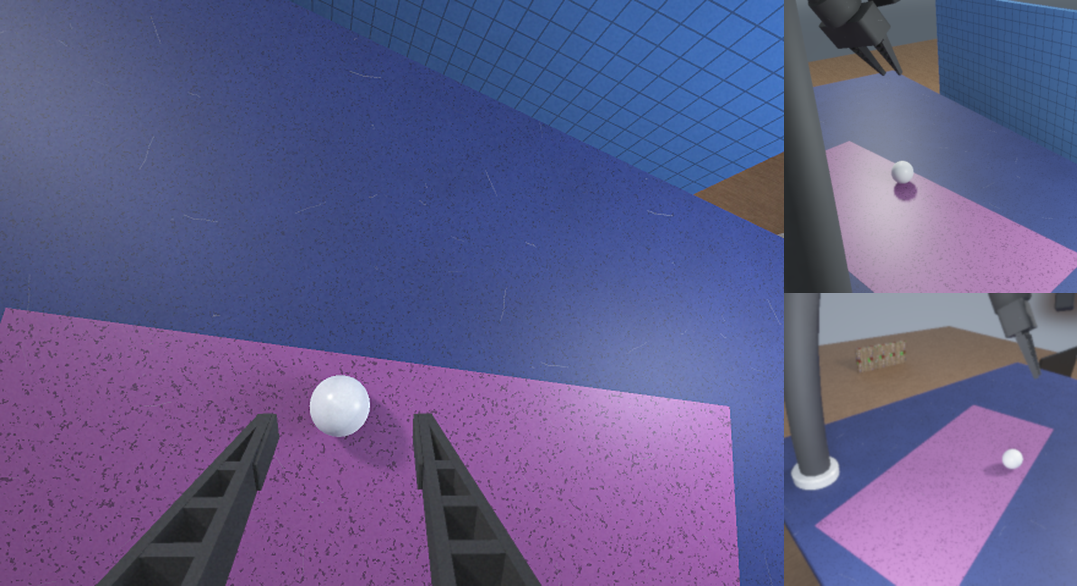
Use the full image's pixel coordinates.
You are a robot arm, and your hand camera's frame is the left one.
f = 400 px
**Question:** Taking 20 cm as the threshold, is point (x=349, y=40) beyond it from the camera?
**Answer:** Yes

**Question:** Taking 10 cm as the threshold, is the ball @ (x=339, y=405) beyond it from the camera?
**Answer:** Yes

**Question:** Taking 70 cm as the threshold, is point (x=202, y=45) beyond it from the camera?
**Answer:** No

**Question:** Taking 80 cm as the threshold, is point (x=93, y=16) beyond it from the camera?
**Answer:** No

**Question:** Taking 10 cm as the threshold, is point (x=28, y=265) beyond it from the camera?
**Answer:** Yes

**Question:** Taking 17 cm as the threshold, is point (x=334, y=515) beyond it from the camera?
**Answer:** Yes

